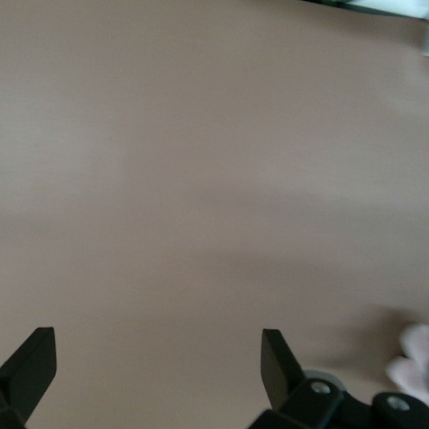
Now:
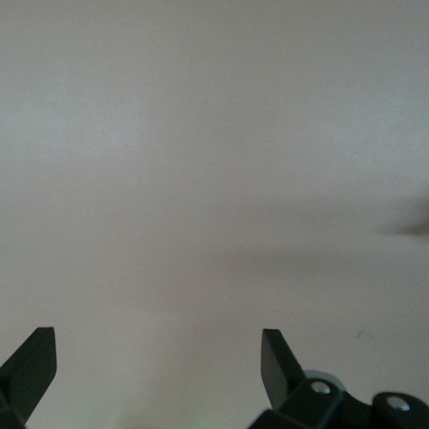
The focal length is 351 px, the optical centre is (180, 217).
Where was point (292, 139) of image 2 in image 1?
[200, 246]
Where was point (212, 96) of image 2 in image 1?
[107, 187]
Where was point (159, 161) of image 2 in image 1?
[36, 256]
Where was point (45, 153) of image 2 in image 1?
out of view
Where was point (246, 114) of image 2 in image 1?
[147, 212]
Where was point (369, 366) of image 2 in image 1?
out of view
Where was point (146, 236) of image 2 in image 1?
[14, 343]
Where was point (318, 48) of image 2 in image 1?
[238, 146]
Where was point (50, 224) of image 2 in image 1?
out of view
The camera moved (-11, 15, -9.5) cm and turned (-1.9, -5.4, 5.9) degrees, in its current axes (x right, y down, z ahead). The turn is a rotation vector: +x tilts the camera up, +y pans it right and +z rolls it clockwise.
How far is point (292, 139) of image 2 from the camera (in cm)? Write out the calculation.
In image 1: (200, 246)
Lens distortion: small
Corrected for the turn = (200, 246) rotated by (1.9, 5.4, -5.9) degrees = (236, 231)
Shift in y = 231 − 139 = 92 px
Pixels from centre = 231 − 217 = 14 px
Depth = (focal length × move down − pixels from centre × move ahead) / shift = (351 × 15 − 14 × (-9.5)) / 92 = (5265 − (-133)) / 92 = 5398 / 92 = 58.7 cm
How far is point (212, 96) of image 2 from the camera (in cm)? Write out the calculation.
In image 1: (107, 187)
Lens distortion: small
Corrected for the turn = (107, 187) rotated by (1.9, 5.4, -5.9) degrees = (137, 182)
Shift in y = 182 − 96 = 86 px
Pixels from centre = 182 − 217 = -35 px
Depth = (focal length × move down − pixels from centre × move ahead) / shift = (351 × 15 − (-35) × (-9.5)) / 86 = (5265 − 332.5) / 86 = 4932.5 / 86 = 57.4 cm
